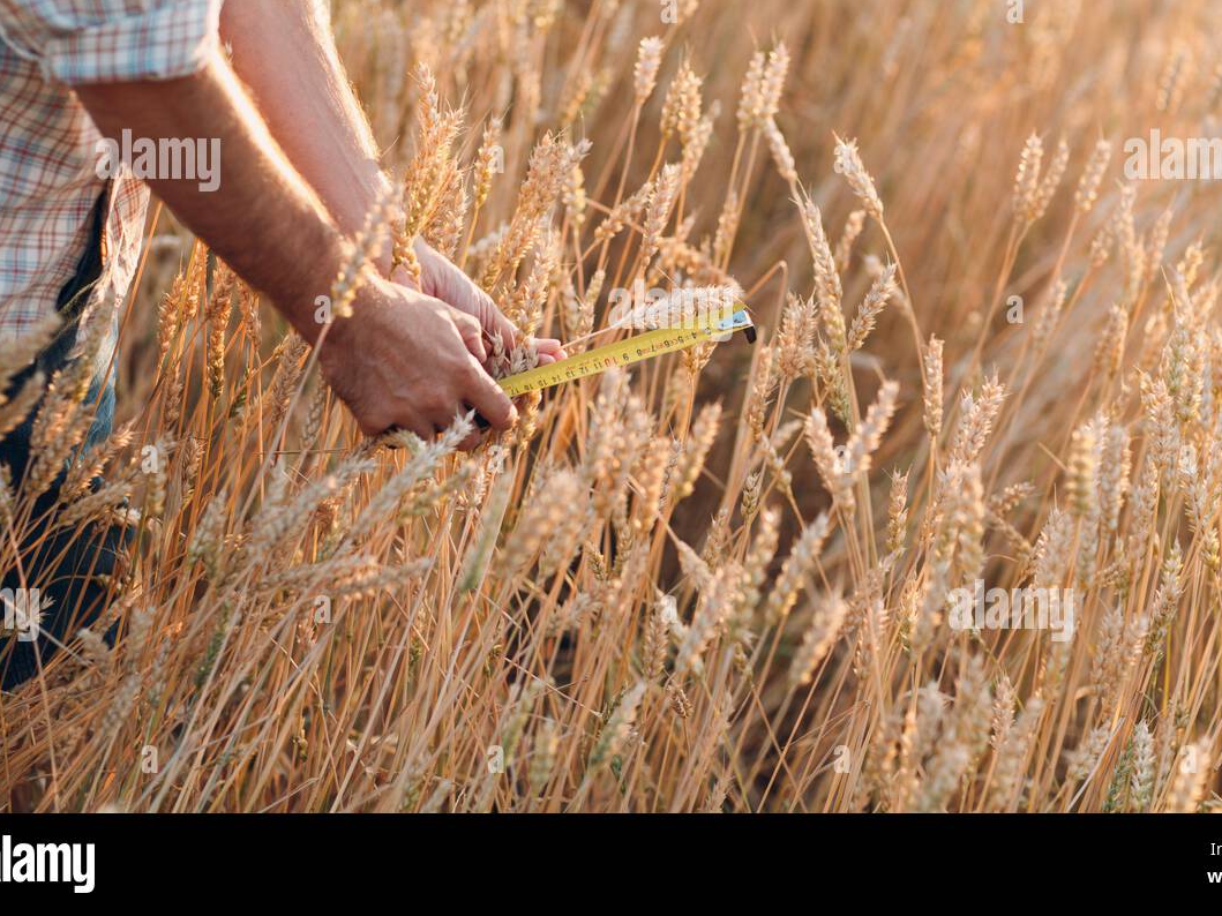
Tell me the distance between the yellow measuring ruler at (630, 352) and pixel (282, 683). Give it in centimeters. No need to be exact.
roughly 27 cm
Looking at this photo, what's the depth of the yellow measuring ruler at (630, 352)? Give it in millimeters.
roughly 1126 mm
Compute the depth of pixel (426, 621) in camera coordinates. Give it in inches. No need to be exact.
roughly 45 in
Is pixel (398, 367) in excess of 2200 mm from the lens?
no
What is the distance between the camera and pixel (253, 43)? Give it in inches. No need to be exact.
roughly 45 in
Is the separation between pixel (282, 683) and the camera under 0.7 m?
no
